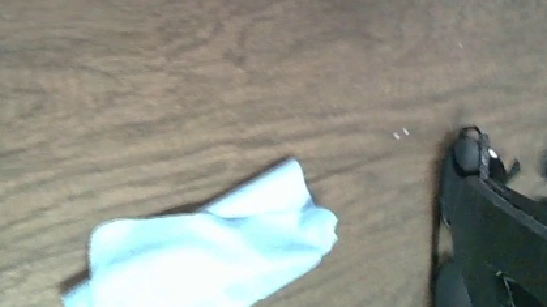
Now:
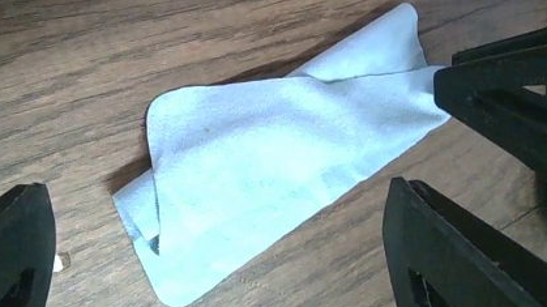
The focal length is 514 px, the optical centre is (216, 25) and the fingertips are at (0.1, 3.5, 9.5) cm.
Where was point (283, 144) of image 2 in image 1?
[191, 263]
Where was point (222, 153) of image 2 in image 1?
[144, 268]
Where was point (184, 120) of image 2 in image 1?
[116, 243]
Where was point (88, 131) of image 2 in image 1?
[49, 249]
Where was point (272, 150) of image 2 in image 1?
[182, 268]
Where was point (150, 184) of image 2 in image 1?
[88, 289]
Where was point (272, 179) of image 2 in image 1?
[182, 290]
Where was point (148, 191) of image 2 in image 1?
[86, 294]
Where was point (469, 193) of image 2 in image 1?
out of view
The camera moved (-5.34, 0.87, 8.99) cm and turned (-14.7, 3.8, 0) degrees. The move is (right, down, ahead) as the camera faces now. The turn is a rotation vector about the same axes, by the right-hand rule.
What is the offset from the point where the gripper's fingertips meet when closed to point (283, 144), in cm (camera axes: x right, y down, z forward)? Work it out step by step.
Match in image 1: (191, 263)
Lens distortion: small
Without the rotation = (191, 263) rotated by (14.7, -3.8, 0) degrees = (160, 118)
Shift in x = 160 - 283 = -123 px
Pixels from centre = 160 - 216 = -56 px
Depth = (focal length * move right - pixels from centre * move ahead) / shift = (514 * (-5.34) - (-56) * 8.99) / (-123) = (-2744.76 - (-503.44)) / (-123) = -2241.32 / (-123) = 18.2 cm
Right of the camera = (x - centre x) * depth / focal length = (283 - 216) * 18.2 / 514 = 2.4 cm
Down from the camera = (y - centre y) * depth / focal length = (144 - 25) * 18.2 / 514 = 4.2 cm
From the fingertips = (right, down, depth) - fingertips = (2.4, 4.2, 18.2) - (0.1, 3.5, 9.5) = (2.3, 0.7, 8.7) cm
Would closing now pinch that exact spot? no
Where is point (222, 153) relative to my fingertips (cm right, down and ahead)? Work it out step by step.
Match in image 1: (144, 268)
Lens distortion: small
Without the rotation = (144, 268) rotated by (14.7, -3.8, 0) degrees = (116, 123)
Shift in x = 116 - 222 = -106 px
Pixels from centre = 116 - 216 = -100 px
Depth = (focal length * move right - pixels from centre * move ahead) / shift = (514 * (-5.34) - (-100) * 8.99) / (-106) = (-2744.76 - (-899)) / (-106) = -1845.76 / (-106) = 17.4 cm
Right of the camera = (x - centre x) * depth / focal length = (222 - 216) * 17.4 / 514 = 0.2 cm
Down from the camera = (y - centre y) * depth / focal length = (153 - 25) * 17.4 / 514 = 4.3 cm
From the fingertips = (right, down, depth) - fingertips = (0.2, 4.3, 17.4) - (0.1, 3.5, 9.5) = (0.1, 0.8, 7.9) cm
Would closing now pinch that exact spot? no
